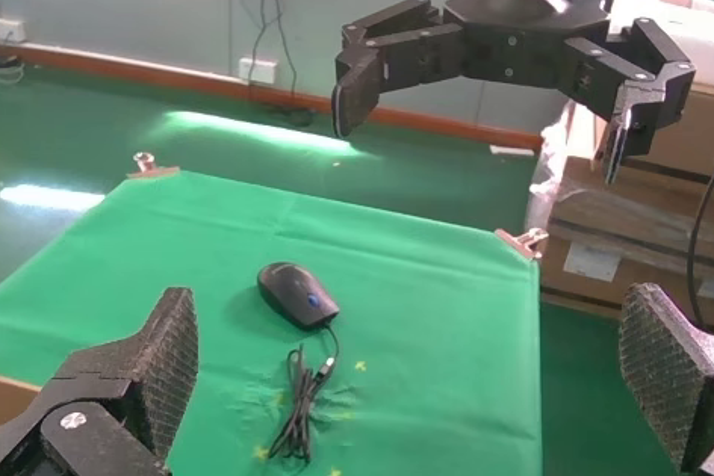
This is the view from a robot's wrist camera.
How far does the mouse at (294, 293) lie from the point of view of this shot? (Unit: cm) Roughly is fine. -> 74 centimeters
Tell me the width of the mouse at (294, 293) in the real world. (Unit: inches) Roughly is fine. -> 2 inches
